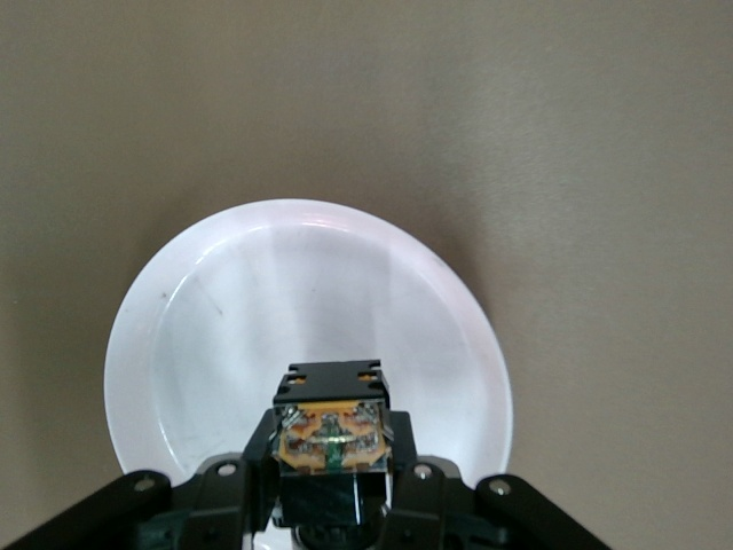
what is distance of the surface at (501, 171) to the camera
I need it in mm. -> It's 189 millimeters away.
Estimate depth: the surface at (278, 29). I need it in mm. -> Somewhere near 195 millimeters.
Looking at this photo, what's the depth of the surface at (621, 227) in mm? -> Looks like 185 millimeters.
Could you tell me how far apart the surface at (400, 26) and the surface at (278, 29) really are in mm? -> roughly 54 millimeters
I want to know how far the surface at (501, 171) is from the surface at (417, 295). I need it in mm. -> About 64 millimeters, straight-line.
